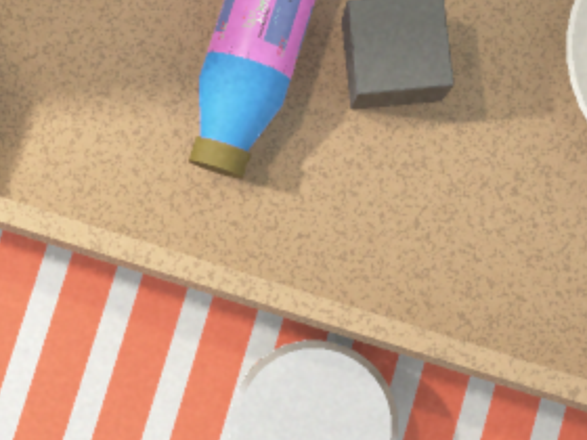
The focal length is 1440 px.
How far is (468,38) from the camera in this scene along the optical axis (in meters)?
0.779

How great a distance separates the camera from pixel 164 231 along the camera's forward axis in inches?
30.12

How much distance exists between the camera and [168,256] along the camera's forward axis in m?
0.647

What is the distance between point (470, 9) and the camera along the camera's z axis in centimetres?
78.1

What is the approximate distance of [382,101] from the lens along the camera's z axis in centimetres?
75.5

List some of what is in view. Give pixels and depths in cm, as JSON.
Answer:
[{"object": "block", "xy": [397, 51], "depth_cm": 72.7}, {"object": "bottle", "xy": [258, 32], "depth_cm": 72.9}, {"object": "can", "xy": [313, 426], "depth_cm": 72.7}]

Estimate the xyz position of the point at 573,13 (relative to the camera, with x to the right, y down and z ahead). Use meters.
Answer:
(0.145, -0.107, 0.745)

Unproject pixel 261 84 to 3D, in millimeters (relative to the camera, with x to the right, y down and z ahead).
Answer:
(-17, -69, 729)

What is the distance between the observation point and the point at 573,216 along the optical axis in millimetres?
772

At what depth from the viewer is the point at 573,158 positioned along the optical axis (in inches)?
30.52

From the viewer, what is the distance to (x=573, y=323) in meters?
0.768
